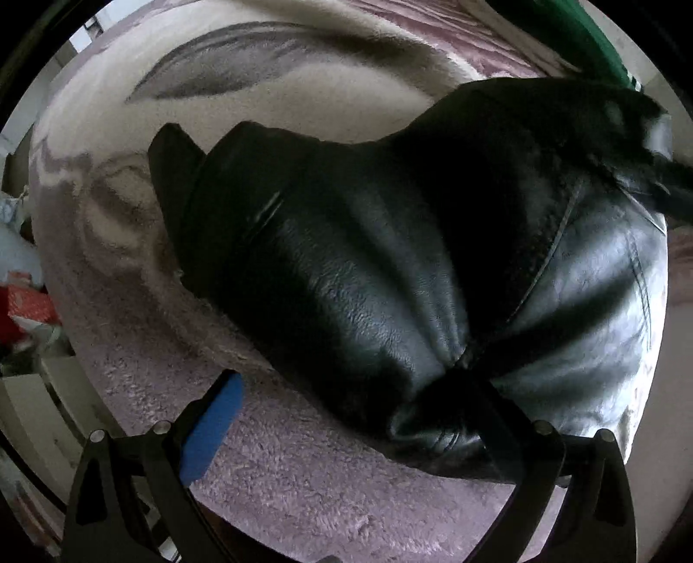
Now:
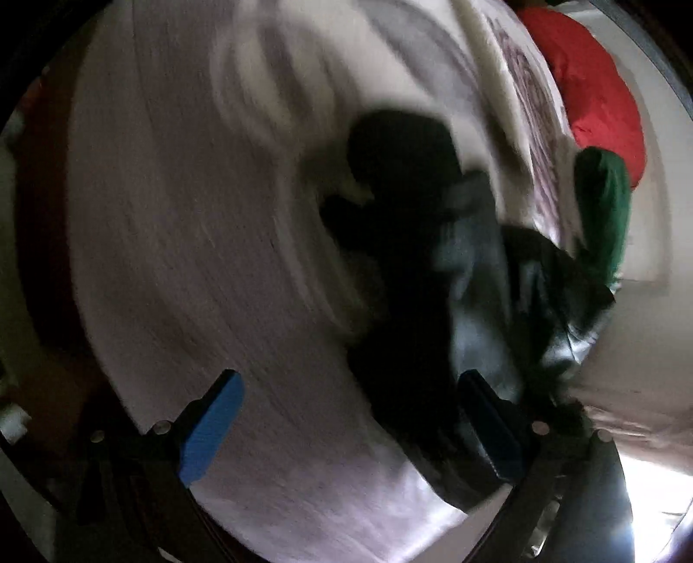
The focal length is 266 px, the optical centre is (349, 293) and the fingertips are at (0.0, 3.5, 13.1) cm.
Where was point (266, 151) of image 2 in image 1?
[134, 272]
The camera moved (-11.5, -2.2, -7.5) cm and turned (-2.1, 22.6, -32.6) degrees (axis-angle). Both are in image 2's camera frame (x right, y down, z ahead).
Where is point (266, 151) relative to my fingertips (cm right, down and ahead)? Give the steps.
Match in image 1: (134, 272)
Lens distortion: too large to triangulate
Depth by eye ≈ 15.7 cm
Right of the camera ≈ -5.7 cm
Down from the camera ≈ -9.8 cm
Offset = (right, down, depth) − fingertips = (-5.7, -9.8, 15.7) − (0.0, 3.5, 13.1) = (-5.7, -13.3, 2.6) cm
Is that point where the fingertips would close? no
